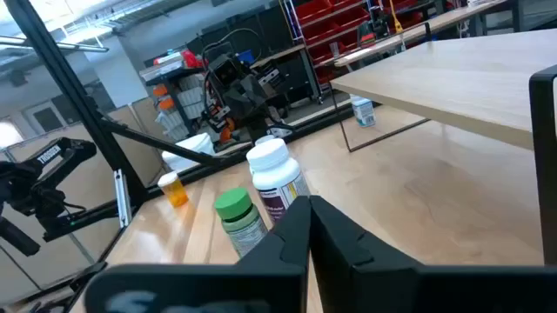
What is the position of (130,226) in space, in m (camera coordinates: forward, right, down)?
(0.641, -0.340, 0.156)

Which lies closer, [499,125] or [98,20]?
[499,125]

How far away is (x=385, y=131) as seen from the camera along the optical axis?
0.590 m

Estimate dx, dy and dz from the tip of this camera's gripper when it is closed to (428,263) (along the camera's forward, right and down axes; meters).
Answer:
(0.165, 0.134, 0.084)

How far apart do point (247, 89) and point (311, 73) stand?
380.9 cm

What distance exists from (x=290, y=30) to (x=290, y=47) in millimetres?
211

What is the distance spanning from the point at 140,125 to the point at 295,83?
2.216 meters

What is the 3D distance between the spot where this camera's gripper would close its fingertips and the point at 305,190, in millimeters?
260

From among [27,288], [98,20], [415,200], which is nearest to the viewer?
[415,200]

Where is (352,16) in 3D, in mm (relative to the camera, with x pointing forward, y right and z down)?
(3715, 960, -1864)

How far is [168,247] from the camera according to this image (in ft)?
1.606

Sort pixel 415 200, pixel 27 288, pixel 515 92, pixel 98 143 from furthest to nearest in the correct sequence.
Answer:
pixel 27 288
pixel 98 143
pixel 415 200
pixel 515 92

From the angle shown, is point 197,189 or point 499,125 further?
point 197,189

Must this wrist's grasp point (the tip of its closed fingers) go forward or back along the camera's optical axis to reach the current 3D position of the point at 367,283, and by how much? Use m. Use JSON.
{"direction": "back", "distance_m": 0.059}

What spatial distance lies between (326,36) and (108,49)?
3.170 meters

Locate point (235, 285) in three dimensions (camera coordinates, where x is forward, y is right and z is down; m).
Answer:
(0.035, -0.006, 0.016)

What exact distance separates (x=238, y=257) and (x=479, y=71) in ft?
1.176

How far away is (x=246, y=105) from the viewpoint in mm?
545

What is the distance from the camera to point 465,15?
7.834ft

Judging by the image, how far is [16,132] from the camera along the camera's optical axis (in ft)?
10.900

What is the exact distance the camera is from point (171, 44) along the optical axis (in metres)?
4.207

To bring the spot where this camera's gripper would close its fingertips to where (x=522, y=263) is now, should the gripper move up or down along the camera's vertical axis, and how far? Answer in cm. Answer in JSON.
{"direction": "down", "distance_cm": 7.2}

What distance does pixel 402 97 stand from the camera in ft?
0.959

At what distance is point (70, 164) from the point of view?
70.0cm

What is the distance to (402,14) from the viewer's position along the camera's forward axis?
11.975ft

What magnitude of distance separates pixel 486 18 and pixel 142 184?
3810mm
